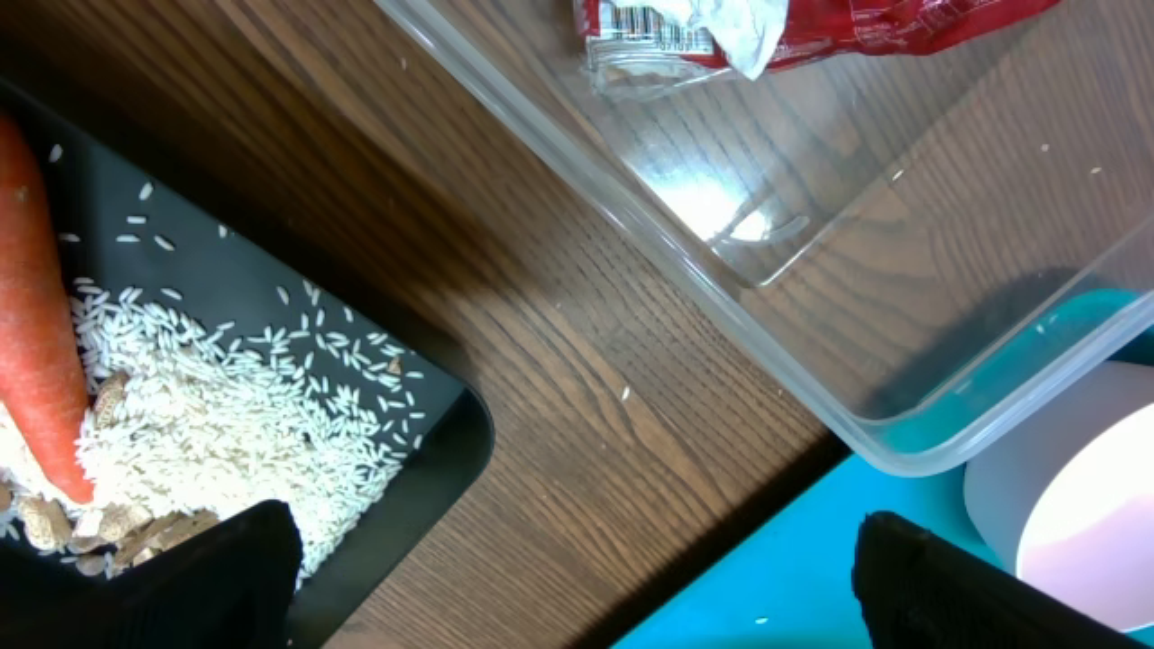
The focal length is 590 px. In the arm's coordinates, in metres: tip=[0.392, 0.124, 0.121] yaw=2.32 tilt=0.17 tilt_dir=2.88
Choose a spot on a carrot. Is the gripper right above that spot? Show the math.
Carrot: pixel (42, 372)
Where the gripper would land: (527, 297)
Gap right in the picture ≈ -0.150 m
Gap up in the picture ≈ -0.012 m
Picture right, in the arm's axes = (cos(yaw), sin(yaw)) = (cos(2.32), sin(2.32)) = (-0.681, 0.732)
Picture up, in the arm's axes = (-sin(yaw), cos(yaw)) = (-0.732, -0.681)
Move = gap right × picture right + gap up × picture up = -0.150 × (-0.681, 0.732) + (-0.012) × (-0.732, -0.681) = (0.111, -0.102) m
Goal = tip + move = (0.392, 0.124) + (0.111, -0.102) = (0.503, 0.022) m
Distance to move = √(0.111² + (-0.102)²) = 0.151 m
Lined up (within 0.02 m)? 0.151 ≥ 0.02, so no
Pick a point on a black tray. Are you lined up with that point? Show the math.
Black tray: pixel (226, 276)
Where the gripper would land: (527, 297)
Gap right in the picture ≈ -0.098 m
Gap up in the picture ≈ 0.012 m
Picture right, in the arm's axes = (cos(yaw), sin(yaw)) = (cos(2.32), sin(2.32)) = (-0.681, 0.732)
Picture up, in the arm's axes = (-sin(yaw), cos(yaw)) = (-0.732, -0.681)
Move = gap right × picture right + gap up × picture up = -0.098 × (-0.681, 0.732) + 0.012 × (-0.732, -0.681) = (0.058, -0.080) m
Goal = tip + move = (0.392, 0.124) + (0.058, -0.080) = (0.450, 0.044) m
Distance to move = √(0.058² + (-0.080)²) = 0.099 m
Lined up (within 0.02 m)? 0.099 ≥ 0.02, so no
